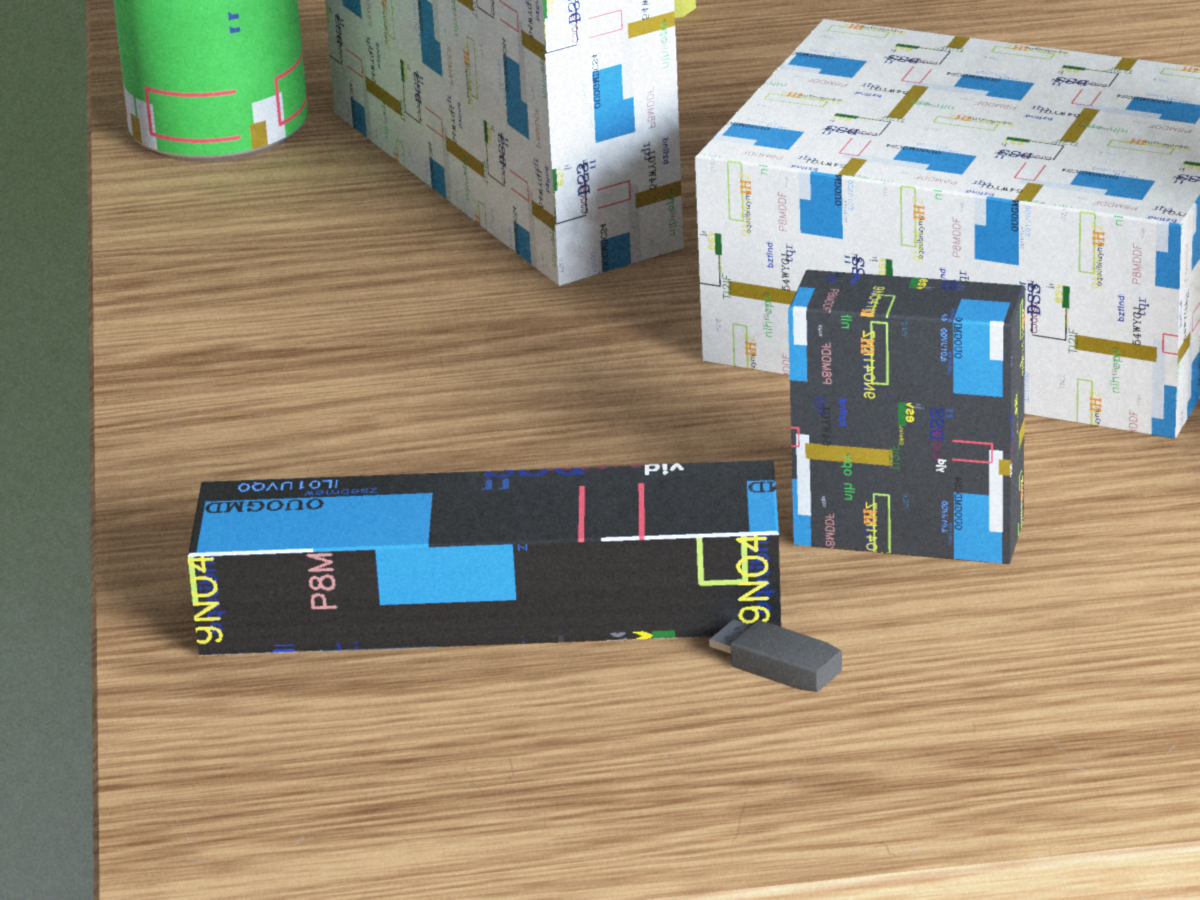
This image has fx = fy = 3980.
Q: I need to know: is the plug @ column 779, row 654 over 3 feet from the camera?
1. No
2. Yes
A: 2. Yes
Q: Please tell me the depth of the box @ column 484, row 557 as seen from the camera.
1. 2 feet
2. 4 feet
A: 2. 4 feet
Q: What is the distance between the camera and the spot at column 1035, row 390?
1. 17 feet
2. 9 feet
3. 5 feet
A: 3. 5 feet
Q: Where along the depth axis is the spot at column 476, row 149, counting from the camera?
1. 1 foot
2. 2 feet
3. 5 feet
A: 3. 5 feet
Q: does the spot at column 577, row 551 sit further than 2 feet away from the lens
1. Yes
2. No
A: 1. Yes
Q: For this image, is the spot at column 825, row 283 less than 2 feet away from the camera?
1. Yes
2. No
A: 2. No
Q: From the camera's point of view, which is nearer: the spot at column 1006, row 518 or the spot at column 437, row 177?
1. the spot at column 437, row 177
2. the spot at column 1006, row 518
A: 2. the spot at column 1006, row 518
